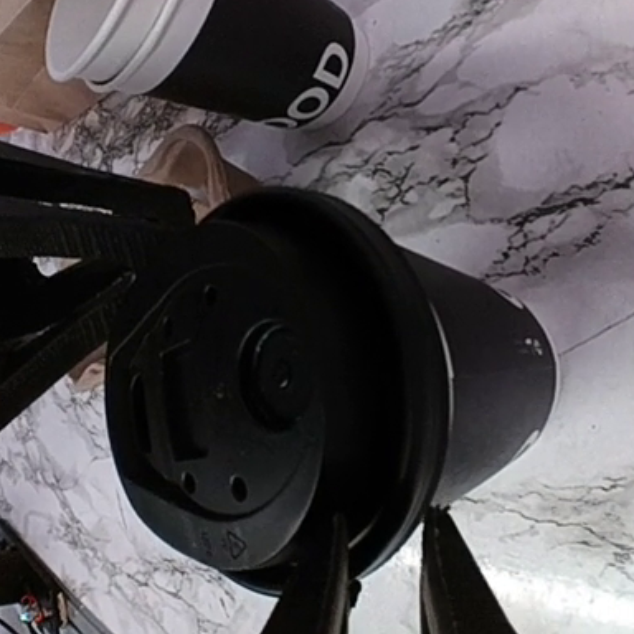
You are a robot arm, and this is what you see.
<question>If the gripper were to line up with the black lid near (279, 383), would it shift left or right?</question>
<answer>left</answer>
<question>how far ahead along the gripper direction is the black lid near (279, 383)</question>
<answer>1.4 centimetres</answer>
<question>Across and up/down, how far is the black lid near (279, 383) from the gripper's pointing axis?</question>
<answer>1.8 centimetres to the left; 2.6 centimetres up</answer>
